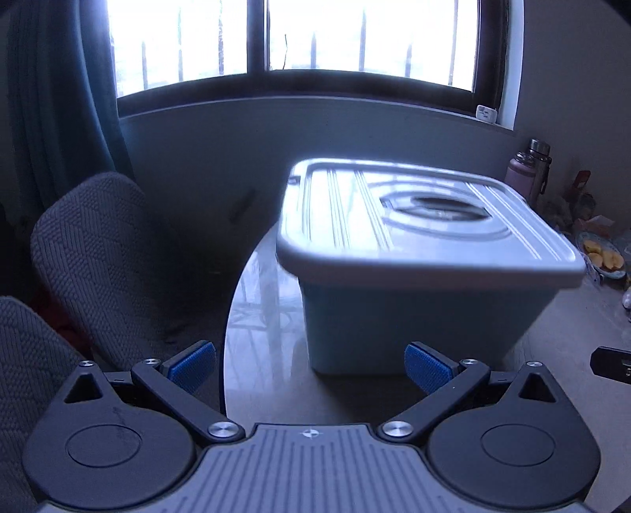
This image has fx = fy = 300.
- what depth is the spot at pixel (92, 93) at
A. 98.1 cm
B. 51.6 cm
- B.
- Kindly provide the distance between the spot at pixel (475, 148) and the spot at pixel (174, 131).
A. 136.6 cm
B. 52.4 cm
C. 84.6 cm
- C.
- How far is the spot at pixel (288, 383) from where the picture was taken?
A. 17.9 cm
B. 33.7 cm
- B.
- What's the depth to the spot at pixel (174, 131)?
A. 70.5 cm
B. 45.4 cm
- A.
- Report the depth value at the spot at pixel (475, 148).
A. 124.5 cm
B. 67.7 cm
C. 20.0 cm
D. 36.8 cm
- B.
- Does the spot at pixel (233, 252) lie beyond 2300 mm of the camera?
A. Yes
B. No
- B.
